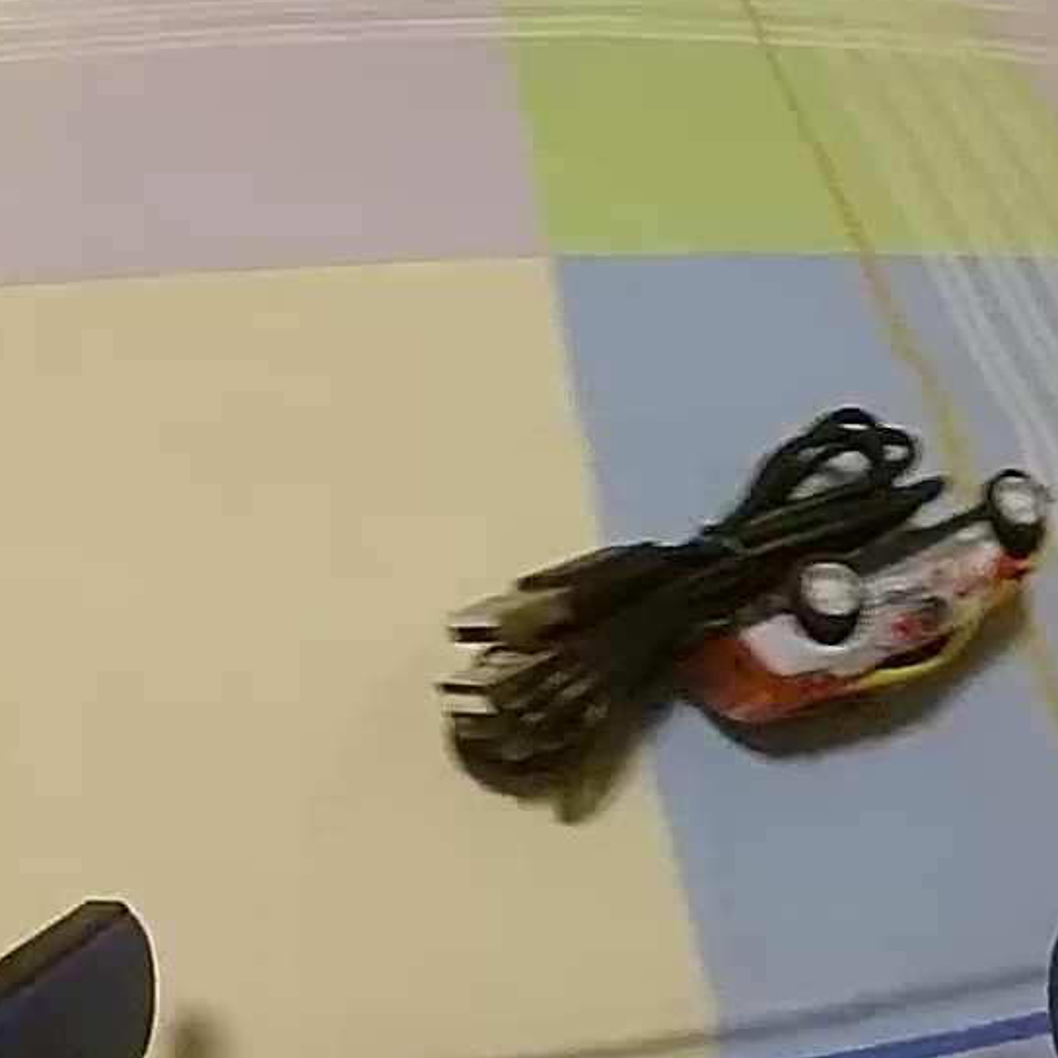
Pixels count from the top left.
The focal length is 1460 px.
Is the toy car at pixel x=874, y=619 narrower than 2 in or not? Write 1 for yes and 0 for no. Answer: 1
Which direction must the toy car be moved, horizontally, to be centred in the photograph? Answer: left
